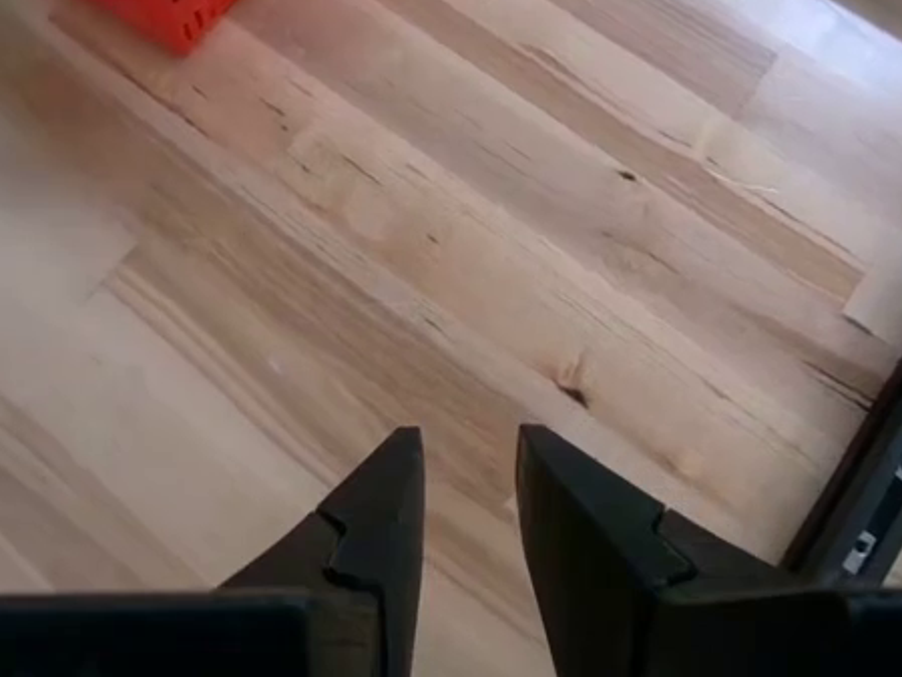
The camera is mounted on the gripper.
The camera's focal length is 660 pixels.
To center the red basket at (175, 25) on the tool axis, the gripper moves 102 mm to the left and 82 mm up.
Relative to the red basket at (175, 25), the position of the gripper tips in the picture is lower.
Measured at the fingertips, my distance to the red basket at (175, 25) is 220 mm.
